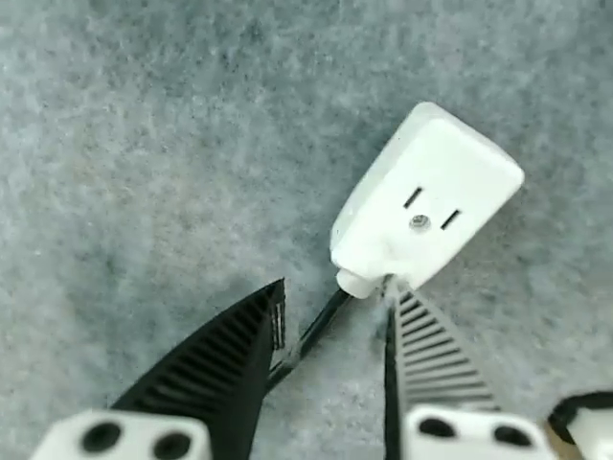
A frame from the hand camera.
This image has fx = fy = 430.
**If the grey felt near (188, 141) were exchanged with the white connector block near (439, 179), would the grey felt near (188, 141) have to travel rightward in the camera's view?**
yes

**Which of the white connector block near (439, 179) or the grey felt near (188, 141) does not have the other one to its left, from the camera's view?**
the grey felt

